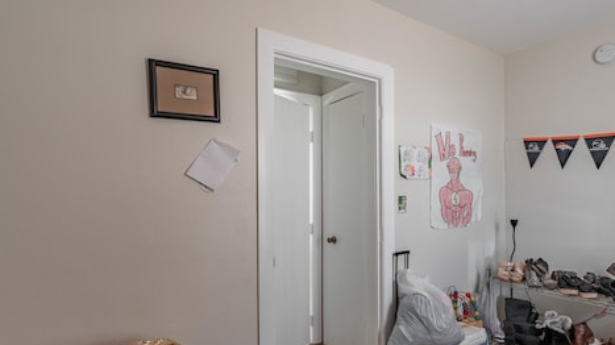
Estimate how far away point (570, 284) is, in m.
2.384
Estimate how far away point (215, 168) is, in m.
1.646
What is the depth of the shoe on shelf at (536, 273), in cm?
258.8
